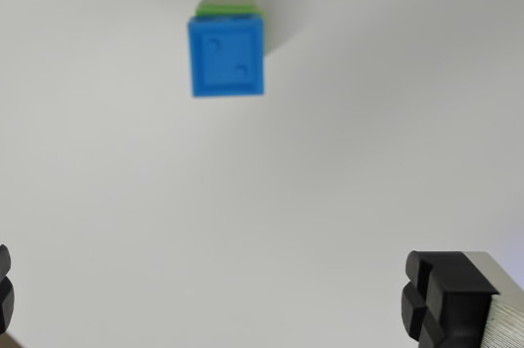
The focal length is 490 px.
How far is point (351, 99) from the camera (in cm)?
47.2
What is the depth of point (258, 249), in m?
0.527
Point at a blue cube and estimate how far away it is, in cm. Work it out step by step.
Pixel: (224, 41)
Opposite edges: (225, 16), (227, 95)
Apparent span = sqrt((227 - 225)^2 + (95 - 16)^2) = 79 px
Real span ≈ 5.7 cm
Distance from the camera = focal length * real span / apparent span = 490 * 5.7 / 79 = 35.4 cm
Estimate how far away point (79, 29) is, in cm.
45.7
